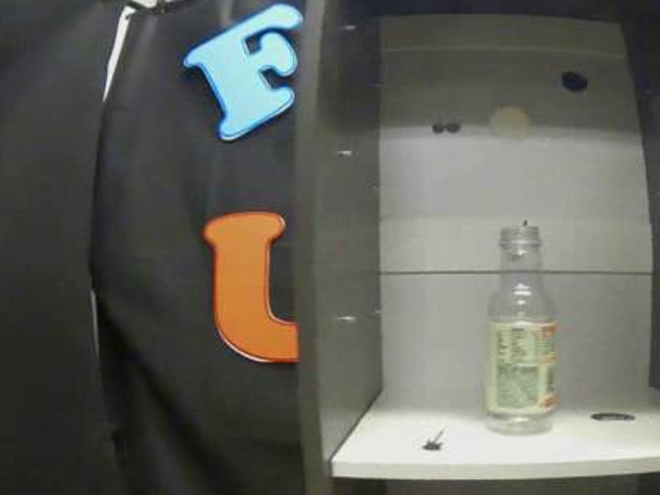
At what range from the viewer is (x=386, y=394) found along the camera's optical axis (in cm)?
56.9

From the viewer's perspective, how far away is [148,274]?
0.926m

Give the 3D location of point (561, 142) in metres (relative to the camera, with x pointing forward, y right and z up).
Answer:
(0.595, 0.292, 0.171)

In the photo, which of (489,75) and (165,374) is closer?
(489,75)

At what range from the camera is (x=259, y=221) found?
88.9cm

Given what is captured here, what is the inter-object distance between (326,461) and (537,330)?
0.206m

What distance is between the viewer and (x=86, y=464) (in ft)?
2.656

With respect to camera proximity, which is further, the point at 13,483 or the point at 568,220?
the point at 13,483

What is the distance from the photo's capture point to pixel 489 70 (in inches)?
25.03

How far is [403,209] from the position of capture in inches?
24.75

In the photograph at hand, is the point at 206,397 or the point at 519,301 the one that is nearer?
the point at 519,301

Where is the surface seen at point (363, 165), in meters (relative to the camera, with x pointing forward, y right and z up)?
(0.538, 0.034, 0.102)

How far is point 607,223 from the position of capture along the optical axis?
56.2 cm

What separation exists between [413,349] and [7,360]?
72.0 cm

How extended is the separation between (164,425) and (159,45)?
3.216 feet

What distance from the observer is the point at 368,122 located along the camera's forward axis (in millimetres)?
568

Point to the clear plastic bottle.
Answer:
(520, 332)

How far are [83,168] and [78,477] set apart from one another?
2.265 feet
